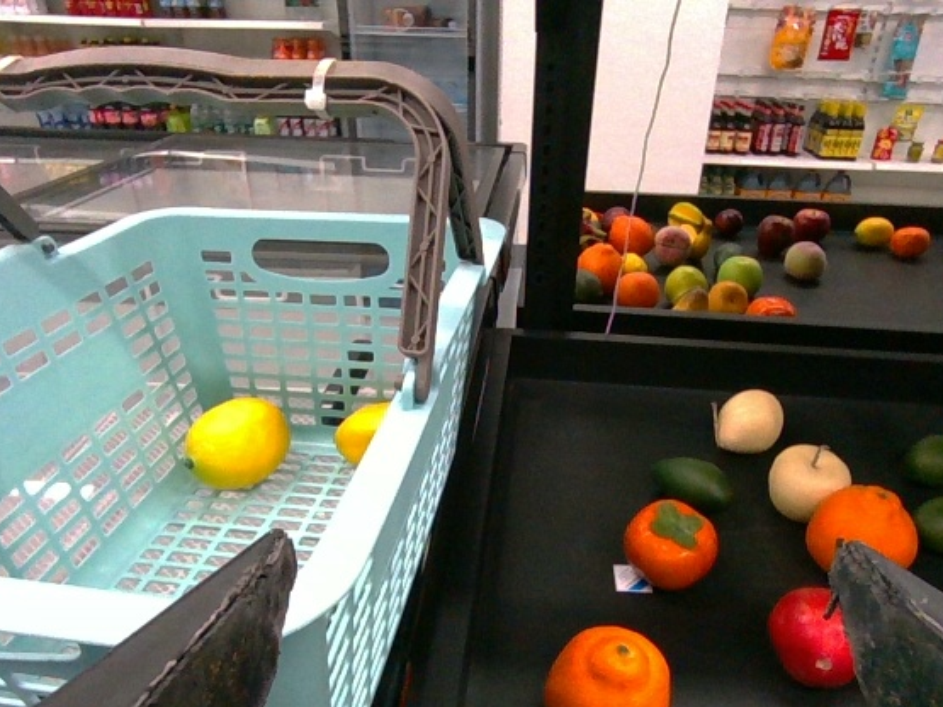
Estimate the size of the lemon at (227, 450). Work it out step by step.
Real size ≈ 7.6 cm
Edges: (194, 470), (285, 416)
Size in the image = √((285 − 194)² + (470 − 416)²) = 106 px
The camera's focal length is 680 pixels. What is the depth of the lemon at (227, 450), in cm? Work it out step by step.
Depth = focal length × real size ÷ size in the image = 680 × 7.6 ÷ 106 = 48.8 cm
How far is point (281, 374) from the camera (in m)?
0.551
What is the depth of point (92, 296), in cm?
43.9
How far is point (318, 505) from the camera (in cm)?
49.8
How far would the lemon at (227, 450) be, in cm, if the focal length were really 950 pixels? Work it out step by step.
Depth = focal length × real size ÷ size in the image = 950 × 7.6 ÷ 106 = 68.1 cm
